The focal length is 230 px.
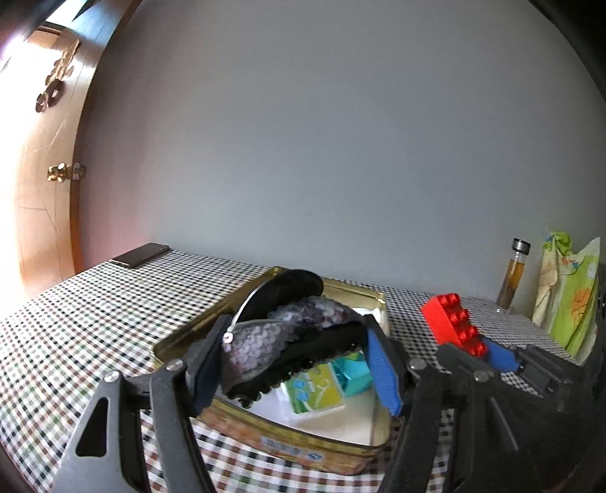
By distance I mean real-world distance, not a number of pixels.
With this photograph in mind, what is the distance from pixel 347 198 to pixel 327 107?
21.2 centimetres

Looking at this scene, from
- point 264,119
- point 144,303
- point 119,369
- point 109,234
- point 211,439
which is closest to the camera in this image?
point 211,439

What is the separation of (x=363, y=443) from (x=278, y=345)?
14.5 cm

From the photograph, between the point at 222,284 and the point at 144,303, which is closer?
the point at 144,303

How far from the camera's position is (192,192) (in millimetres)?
512

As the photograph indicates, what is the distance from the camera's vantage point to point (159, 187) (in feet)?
1.686

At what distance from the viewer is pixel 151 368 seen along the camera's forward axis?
179 mm

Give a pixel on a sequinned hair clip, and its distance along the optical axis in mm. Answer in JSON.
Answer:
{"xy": [292, 341], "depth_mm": 87}

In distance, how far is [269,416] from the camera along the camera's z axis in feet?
0.528

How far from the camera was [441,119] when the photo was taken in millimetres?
394

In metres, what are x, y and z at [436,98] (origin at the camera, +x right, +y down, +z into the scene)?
(0.333, -0.381, 0.381)

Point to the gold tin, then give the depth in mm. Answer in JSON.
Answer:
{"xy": [303, 448], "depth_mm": 110}

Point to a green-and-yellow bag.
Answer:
(568, 300)

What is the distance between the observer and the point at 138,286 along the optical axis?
32.2 cm

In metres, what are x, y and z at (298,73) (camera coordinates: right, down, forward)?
(0.003, -0.425, 0.410)

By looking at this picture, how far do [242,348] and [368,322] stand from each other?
0.190 ft

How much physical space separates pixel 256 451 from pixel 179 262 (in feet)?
1.380

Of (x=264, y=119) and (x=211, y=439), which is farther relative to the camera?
(x=264, y=119)

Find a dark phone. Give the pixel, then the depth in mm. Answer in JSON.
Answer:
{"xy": [140, 255], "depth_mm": 429}

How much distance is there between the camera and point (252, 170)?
487 mm

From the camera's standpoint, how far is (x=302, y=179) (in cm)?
48.6
